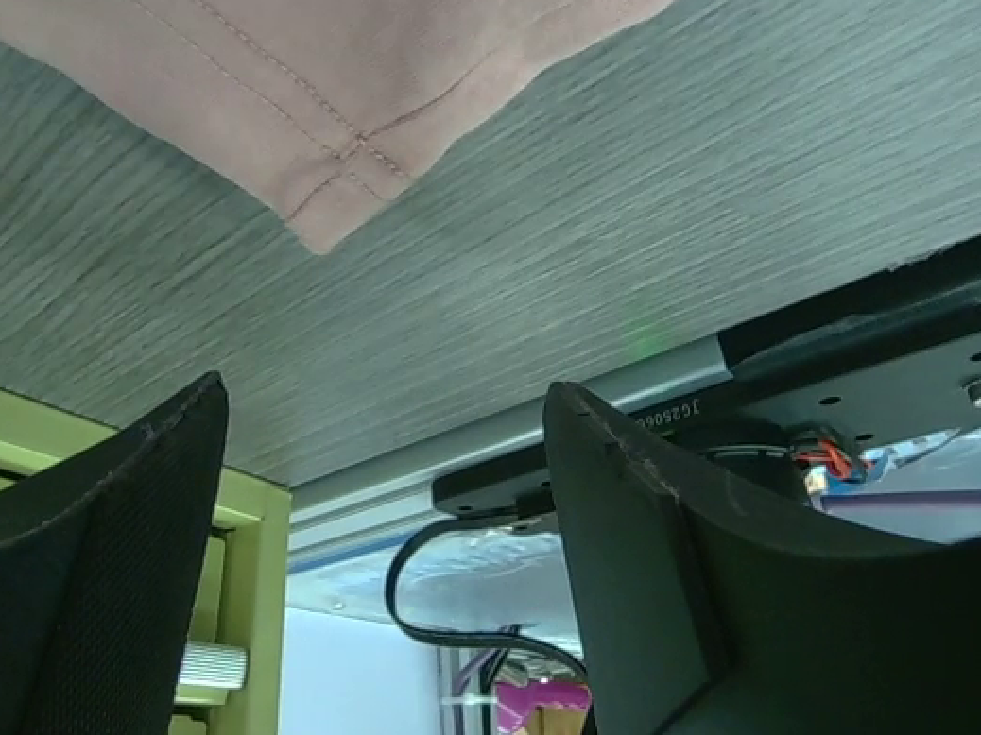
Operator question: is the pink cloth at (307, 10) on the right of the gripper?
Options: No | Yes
No

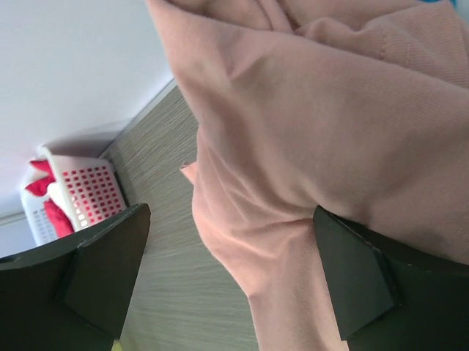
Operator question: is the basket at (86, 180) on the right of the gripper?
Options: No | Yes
No

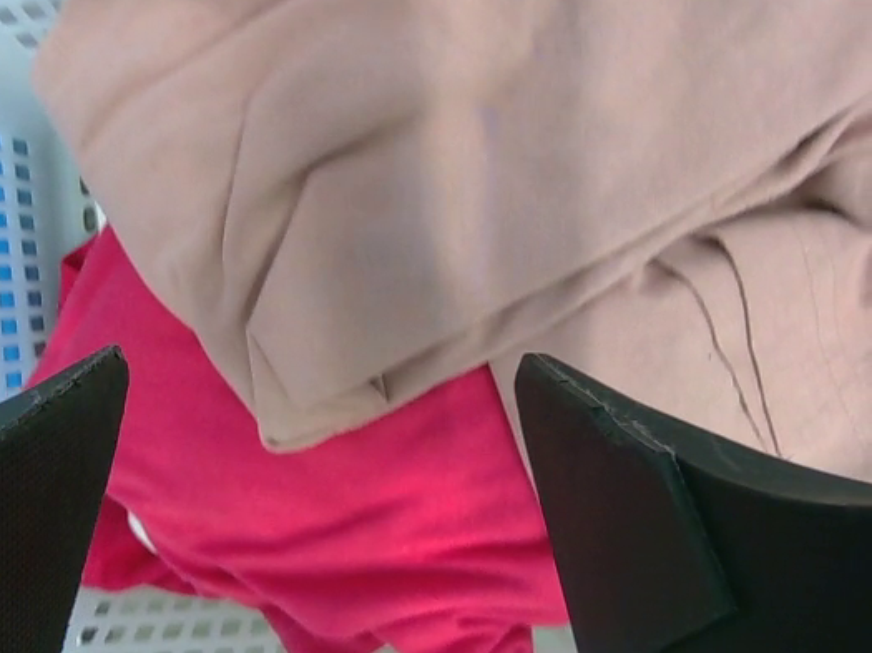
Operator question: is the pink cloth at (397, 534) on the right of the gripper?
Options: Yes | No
Yes

